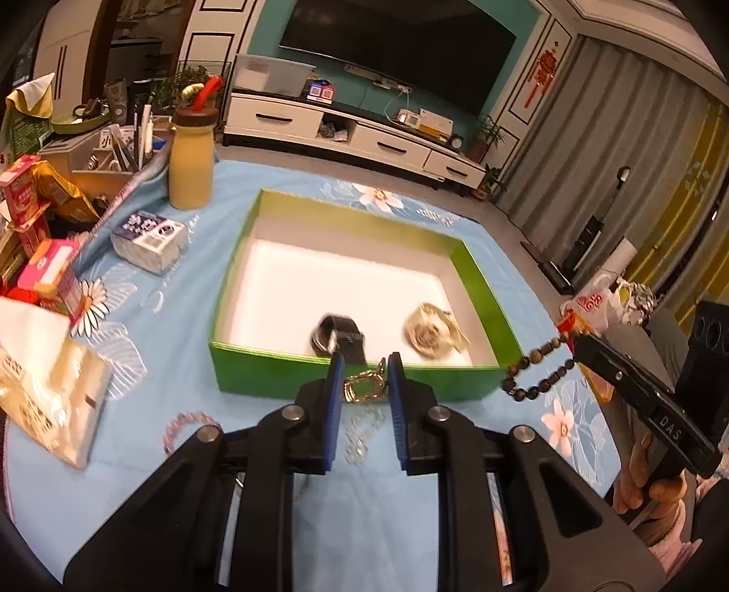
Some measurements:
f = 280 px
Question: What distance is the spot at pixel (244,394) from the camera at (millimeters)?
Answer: about 199mm

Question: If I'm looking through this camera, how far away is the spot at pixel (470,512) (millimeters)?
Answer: about 42mm

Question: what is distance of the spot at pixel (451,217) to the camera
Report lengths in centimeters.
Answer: about 62.6cm

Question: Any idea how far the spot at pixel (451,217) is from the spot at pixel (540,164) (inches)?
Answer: about 91.1in

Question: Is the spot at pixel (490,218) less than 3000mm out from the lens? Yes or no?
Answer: yes

